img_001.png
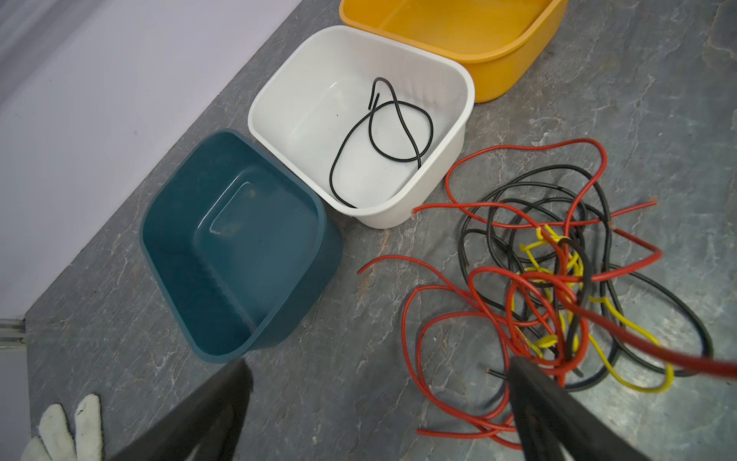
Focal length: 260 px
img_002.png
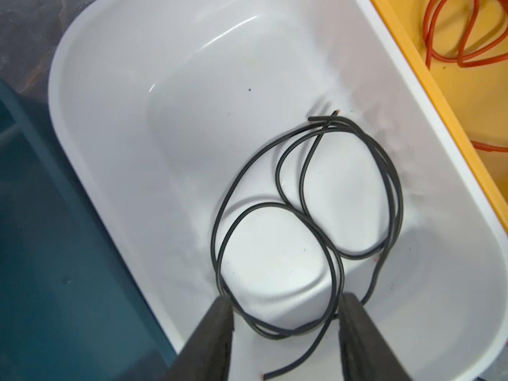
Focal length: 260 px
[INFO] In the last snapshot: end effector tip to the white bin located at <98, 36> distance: 15.3 cm
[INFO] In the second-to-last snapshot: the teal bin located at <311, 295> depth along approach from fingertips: 13.2 cm
